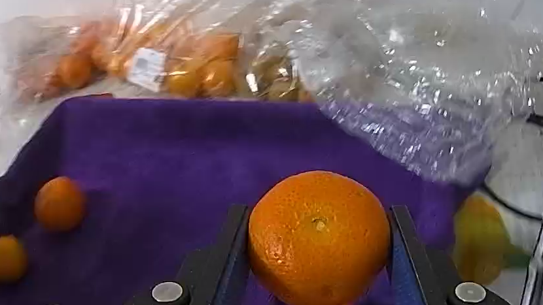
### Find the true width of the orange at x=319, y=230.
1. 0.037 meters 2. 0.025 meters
1

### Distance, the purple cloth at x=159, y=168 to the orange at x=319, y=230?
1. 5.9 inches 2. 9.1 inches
2

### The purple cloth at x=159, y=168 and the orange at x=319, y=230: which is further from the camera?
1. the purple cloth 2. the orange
1

